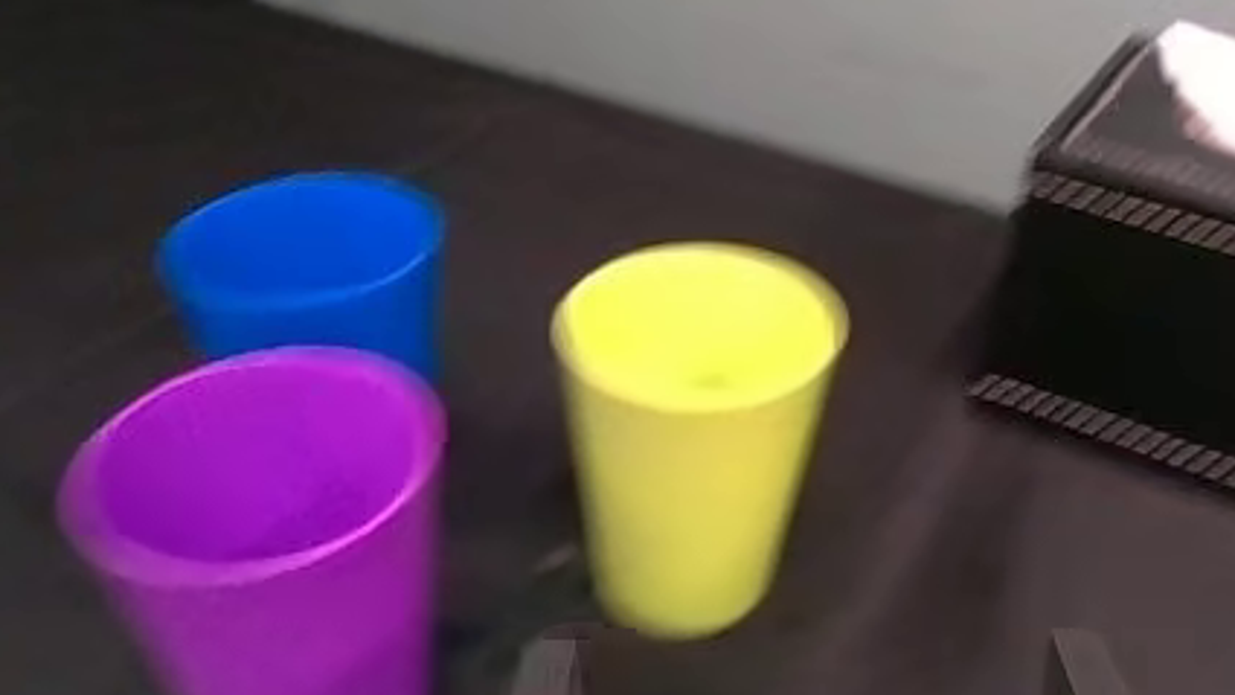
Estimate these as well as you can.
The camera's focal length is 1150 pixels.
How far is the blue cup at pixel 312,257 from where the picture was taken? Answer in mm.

314 millimetres.

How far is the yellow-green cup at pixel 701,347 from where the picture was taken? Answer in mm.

298 millimetres.

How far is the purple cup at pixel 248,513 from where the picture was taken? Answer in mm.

250 millimetres.

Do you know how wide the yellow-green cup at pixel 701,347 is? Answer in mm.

57 millimetres.

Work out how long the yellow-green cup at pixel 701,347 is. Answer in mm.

99 millimetres.

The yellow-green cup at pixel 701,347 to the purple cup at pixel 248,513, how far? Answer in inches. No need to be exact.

5 inches.

